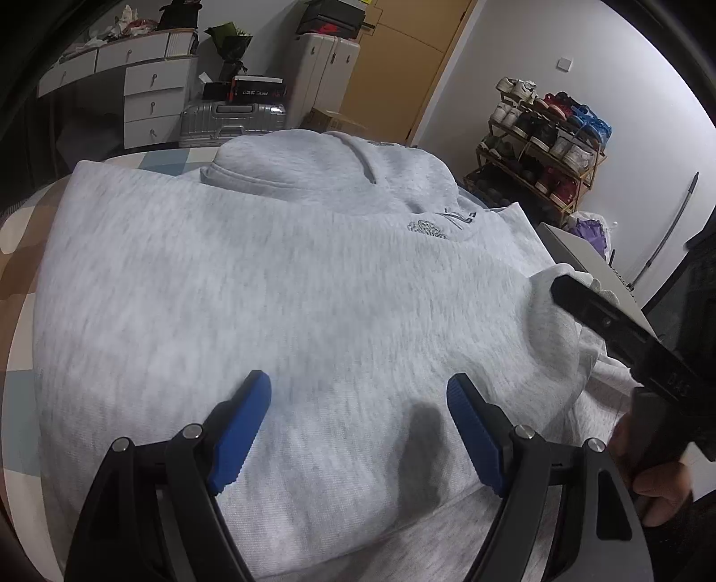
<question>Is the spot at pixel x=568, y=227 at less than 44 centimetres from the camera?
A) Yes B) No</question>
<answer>B</answer>
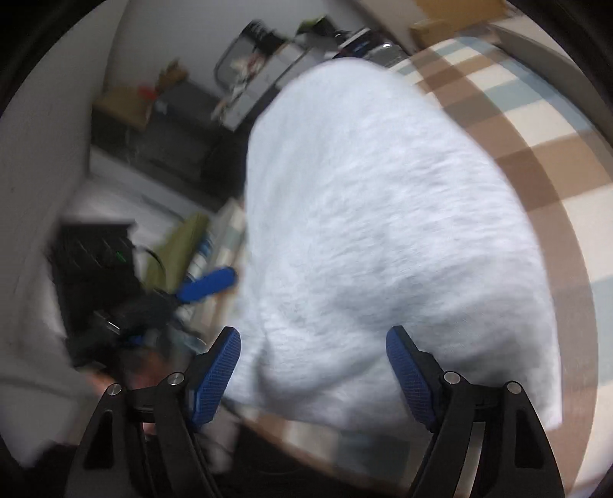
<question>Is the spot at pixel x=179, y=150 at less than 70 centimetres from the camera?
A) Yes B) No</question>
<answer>B</answer>
